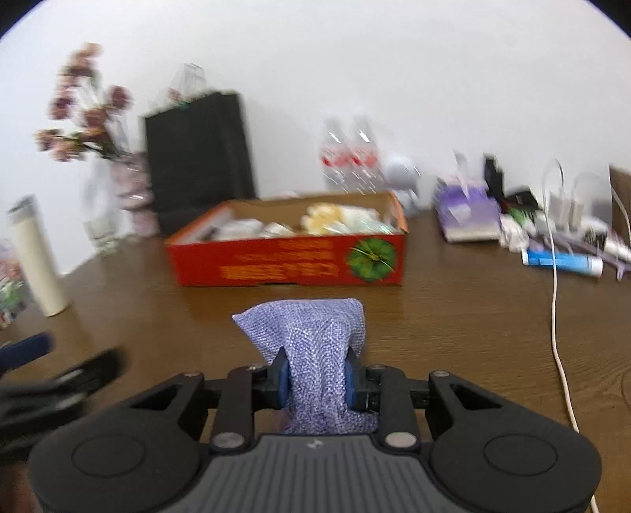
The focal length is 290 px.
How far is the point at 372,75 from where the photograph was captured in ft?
1.73

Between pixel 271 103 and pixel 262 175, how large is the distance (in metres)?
0.19

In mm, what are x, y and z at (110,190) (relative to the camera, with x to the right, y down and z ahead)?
(-705, -322, 784)

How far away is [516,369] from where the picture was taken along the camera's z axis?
21.0 centimetres

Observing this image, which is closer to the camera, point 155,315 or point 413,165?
point 155,315

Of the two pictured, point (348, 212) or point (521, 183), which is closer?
point (348, 212)

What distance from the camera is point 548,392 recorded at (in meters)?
0.18

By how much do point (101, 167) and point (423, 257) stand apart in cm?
101.7

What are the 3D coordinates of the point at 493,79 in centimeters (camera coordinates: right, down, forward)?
(41.0, -47.5, 46.1)

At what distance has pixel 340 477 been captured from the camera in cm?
4.5

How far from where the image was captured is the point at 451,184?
1.742ft

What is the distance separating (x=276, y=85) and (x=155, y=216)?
18.22 inches

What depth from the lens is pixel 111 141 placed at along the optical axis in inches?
21.85

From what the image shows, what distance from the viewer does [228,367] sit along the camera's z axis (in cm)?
26.3

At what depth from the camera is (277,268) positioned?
0.37m

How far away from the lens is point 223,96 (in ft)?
1.70

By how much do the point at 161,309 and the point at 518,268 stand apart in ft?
1.71

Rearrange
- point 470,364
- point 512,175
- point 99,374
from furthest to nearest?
point 512,175
point 470,364
point 99,374

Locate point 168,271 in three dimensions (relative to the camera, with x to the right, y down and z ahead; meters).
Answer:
(-0.266, -0.023, 0.482)

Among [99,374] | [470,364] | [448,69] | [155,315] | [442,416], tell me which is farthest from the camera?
[448,69]

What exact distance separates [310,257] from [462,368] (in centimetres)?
21.4

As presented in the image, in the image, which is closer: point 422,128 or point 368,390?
point 368,390

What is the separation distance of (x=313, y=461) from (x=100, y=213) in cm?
115.2
